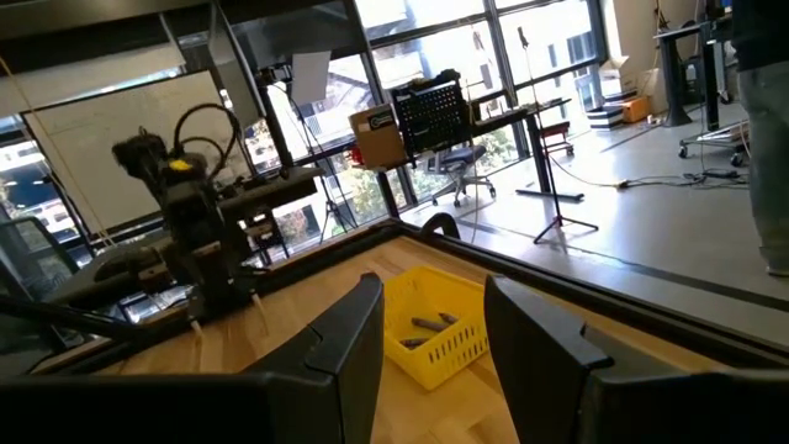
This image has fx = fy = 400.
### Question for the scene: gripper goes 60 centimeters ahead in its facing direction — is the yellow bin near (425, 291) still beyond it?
No

